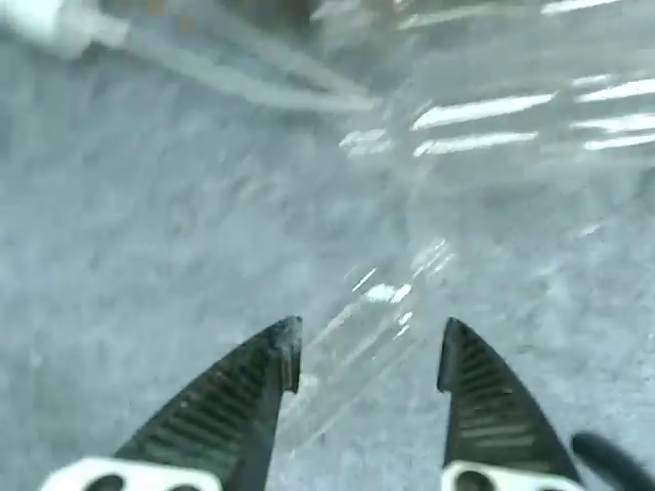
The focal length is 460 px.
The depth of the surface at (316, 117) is 0.18 m.
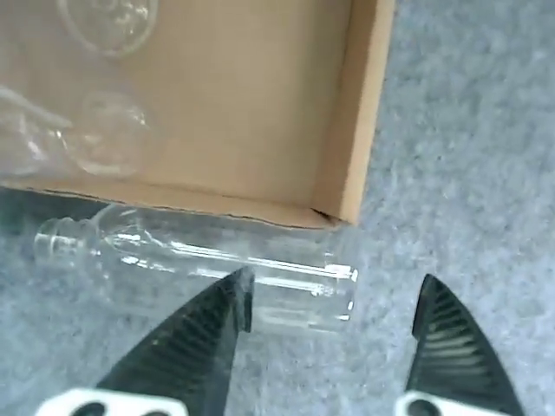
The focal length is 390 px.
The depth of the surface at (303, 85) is 0.16 m.
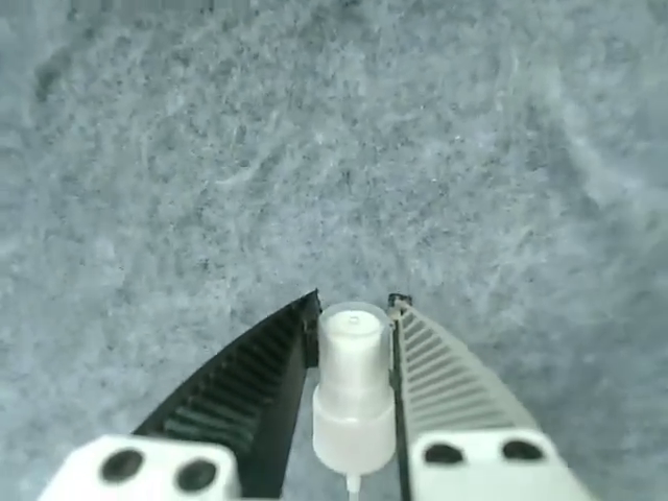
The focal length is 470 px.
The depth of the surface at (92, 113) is 0.12 m.
